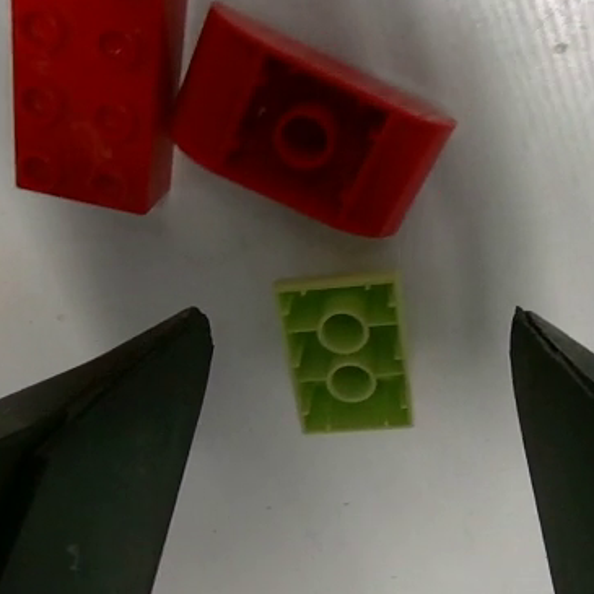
**If this photo were rotated 180 degrees, which would then sit nearer the bottom edge, the long red brick @ 93,51 or the lime green brick @ 344,352?**
the long red brick

**In a mirror-image copy of the picture, is the long red brick @ 93,51 farther left than the lime green brick @ 344,352?**
no

**After mirroring the image left-to-right, which would appear higher, the long red brick @ 93,51 or the lime green brick @ 344,352?**
the long red brick

**Which border of the image, left or right, is farther from the long red brick @ 93,51?**
right

